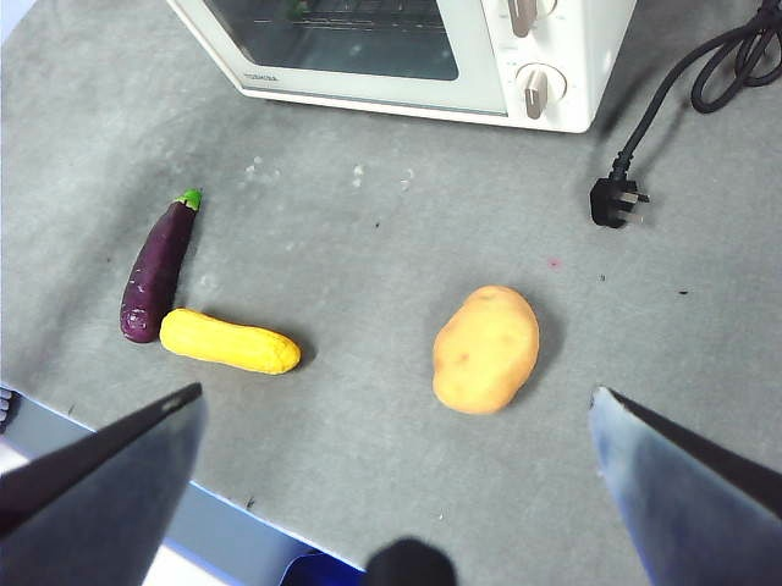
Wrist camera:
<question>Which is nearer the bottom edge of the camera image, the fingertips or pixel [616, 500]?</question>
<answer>Pixel [616, 500]</answer>
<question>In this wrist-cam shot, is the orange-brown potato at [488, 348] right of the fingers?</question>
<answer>Yes</answer>
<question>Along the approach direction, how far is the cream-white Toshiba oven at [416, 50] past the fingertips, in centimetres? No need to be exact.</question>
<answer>35cm</answer>
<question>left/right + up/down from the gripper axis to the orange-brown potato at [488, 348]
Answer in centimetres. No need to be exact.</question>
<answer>Right by 6cm, down by 9cm</answer>
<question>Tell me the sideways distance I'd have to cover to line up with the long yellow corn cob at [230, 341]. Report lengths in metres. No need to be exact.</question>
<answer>Left by 0.14m</answer>
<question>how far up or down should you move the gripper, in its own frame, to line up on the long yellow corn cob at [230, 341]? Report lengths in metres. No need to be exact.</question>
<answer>Down by 0.13m</answer>
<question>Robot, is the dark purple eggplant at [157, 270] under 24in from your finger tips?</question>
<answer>Yes</answer>
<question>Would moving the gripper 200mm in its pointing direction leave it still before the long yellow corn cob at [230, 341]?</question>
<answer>Yes</answer>
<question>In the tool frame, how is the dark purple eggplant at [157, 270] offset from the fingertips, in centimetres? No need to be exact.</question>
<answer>Left by 22cm, down by 9cm, forward by 37cm</answer>
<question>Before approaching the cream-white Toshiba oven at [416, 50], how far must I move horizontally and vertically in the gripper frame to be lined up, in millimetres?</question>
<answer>Right by 13mm, up by 91mm</answer>
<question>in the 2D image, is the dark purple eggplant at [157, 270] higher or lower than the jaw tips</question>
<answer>Higher</answer>
